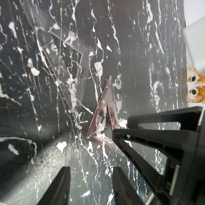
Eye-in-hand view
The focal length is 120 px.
Q: Measured only along the gripper's pointing direction, how far away from the fingertips is the reddish triangle seen at (107, 104) in m? Format: JSON
A: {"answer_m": 0.090}
Q: Which horizontal and vertical shift centers the end effector on the reddish triangle seen at (107, 104) in m? Format: JSON Count right and up as positive.
A: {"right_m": 0.022, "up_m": 0.013}
